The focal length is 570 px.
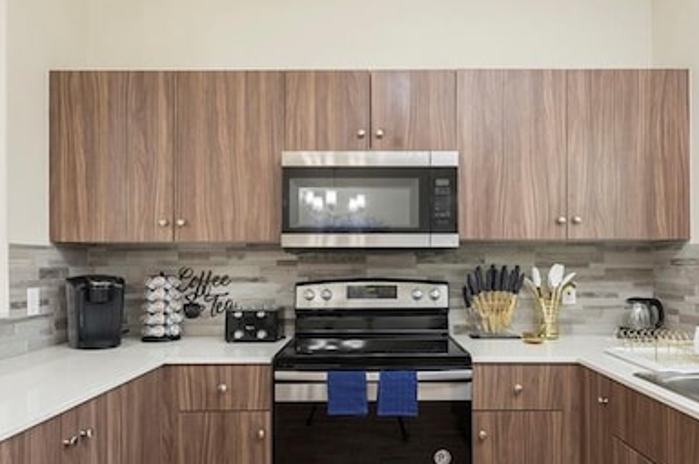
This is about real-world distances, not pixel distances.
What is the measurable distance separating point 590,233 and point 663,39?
1.04 metres

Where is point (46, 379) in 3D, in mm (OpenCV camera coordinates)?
(-939, 462, 1796)

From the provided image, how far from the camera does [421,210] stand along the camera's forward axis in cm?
244

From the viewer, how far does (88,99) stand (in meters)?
2.56

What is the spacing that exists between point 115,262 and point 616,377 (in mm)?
2305

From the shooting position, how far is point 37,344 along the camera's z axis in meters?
2.36

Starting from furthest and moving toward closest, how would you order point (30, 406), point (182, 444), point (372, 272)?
point (372, 272) → point (182, 444) → point (30, 406)

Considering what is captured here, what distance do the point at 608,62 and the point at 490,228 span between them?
3.60 feet

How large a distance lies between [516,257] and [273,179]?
1236 mm

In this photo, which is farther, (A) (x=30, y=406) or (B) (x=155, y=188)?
(B) (x=155, y=188)

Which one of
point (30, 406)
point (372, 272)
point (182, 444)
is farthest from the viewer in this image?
point (372, 272)

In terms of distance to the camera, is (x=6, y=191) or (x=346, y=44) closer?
(x=6, y=191)

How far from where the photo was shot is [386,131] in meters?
2.51

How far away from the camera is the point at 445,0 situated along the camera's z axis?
2848mm

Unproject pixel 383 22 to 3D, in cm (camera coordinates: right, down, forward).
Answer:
(17, -103, 285)

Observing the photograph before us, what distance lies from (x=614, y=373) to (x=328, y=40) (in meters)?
2.00

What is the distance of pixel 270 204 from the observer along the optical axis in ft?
8.27

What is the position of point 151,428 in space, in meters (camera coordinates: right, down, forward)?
(-0.72, 0.72, 2.09)

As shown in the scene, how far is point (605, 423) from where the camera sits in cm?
192

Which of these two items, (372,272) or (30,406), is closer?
(30,406)

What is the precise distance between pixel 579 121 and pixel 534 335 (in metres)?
1.02

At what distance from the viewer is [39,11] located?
2507 millimetres

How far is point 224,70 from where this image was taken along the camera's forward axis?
108 inches
